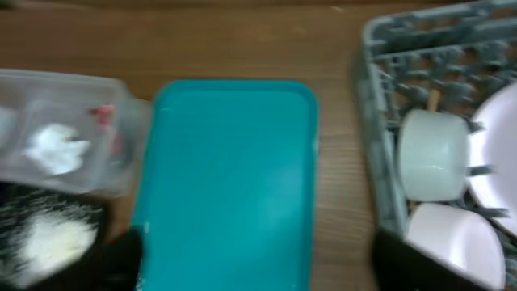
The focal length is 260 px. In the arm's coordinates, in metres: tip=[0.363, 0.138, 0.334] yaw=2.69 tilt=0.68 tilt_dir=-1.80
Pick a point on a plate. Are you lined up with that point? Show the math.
Plate: pixel (500, 145)
Going straight down, the gripper lands at: (293, 215)
Error right in the image ~ 0.274 m
Error up in the image ~ 0.093 m
Image right, in the arm's axes = (cos(yaw), sin(yaw)) = (cos(2.69), sin(2.69)) = (-0.900, 0.436)
Image up, in the arm's axes = (-sin(yaw), cos(yaw)) = (-0.436, -0.900)
Move = error right * image right + error up * image up = 0.274 * (-0.900, 0.436) + 0.093 * (-0.436, -0.900) = (-0.287, 0.036) m
Goal = tip + move = (0.363, 0.138) + (-0.287, 0.036) = (0.076, 0.174) m
Distance to move = sqrt((-0.287)**2 + 0.036**2) = 0.289 m
Lined up (within 0.02 m)? 0.289 >= 0.02, so no
